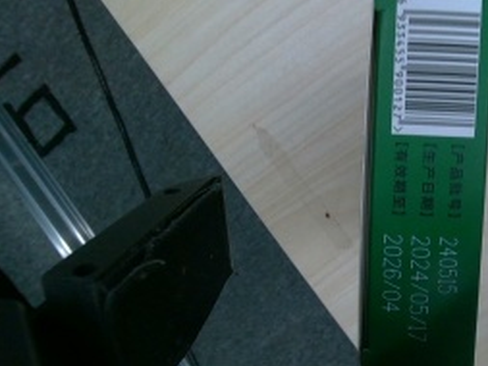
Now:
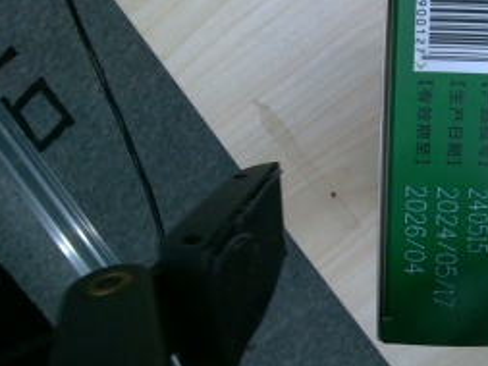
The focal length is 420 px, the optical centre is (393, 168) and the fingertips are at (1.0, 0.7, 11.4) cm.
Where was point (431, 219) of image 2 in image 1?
[406, 263]
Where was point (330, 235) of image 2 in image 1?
[324, 254]
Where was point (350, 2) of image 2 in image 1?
[344, 34]
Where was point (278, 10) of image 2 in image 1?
[277, 40]
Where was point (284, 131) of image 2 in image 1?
[281, 155]
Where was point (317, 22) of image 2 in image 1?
[313, 51]
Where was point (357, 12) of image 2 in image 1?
[351, 43]
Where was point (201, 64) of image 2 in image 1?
[202, 90]
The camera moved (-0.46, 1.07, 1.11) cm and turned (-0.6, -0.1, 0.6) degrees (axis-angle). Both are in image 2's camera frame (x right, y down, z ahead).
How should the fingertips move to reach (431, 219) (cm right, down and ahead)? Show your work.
Match in image 1: (406, 263)
Lens distortion: small
With the camera's turn undone = (406, 263) rotated by (0.6, 0.1, -0.6) degrees = (408, 258)
Shift in y = 258 - 219 = 39 px
Pixels from centre = 258 - 168 = 90 px
Depth = (focal length * move down - pixels from centre * move ahead) / shift = (420 * 1.07 - 90 * 1.11) / 39 = (449.4 - 99.9) / 39 = 349.5 / 39 = 9.0 cm
Right of the camera = (x - centre x) * depth / focal length = (431 - 393) * 9.0 / 420 = 0.8 cm
Down from the camera = (y - centre y) * depth / focal length = (219 - 168) * 9.0 / 420 = 1.1 cm
Offset = (right, down, depth) - fingertips = (0.8, 1.1, 9.0) - (1.0, 0.7, 11.4) = (-0.2, 0.4, -2.4) cm
Between the fingers? yes
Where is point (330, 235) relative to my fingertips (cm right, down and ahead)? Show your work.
Match in image 1: (324, 254)
Lens distortion: small
With the camera's turn undone = (324, 254) rotated by (0.6, 0.1, -0.6) degrees = (326, 250)
Shift in y = 250 - 235 = 15 px
Pixels from centre = 250 - 168 = 82 px
Depth = (focal length * move down - pixels from centre * move ahead) / shift = (420 * 1.07 - 82 * 1.11) / 15 = (449.4 - 91.02) / 15 = 358.38 / 15 = 23.9 cm
Right of the camera = (x - centre x) * depth / focal length = (330 - 393) * 23.9 / 420 = -3.6 cm
Down from the camera = (y - centre y) * depth / focal length = (235 - 168) * 23.9 / 420 = 3.8 cm
Offset = (right, down, depth) - fingertips = (-3.6, 3.8, 23.9) - (1.0, 0.7, 11.4) = (-4.6, 3.1, 12.5) cm
Between the fingers? no
